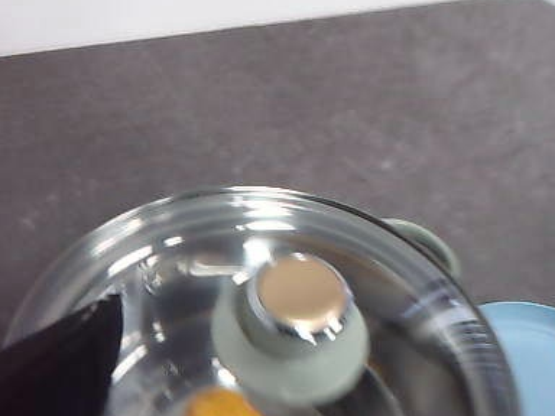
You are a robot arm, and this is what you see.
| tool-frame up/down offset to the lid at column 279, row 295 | down 7.5 centimetres |
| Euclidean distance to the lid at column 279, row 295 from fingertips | 15.6 centimetres |
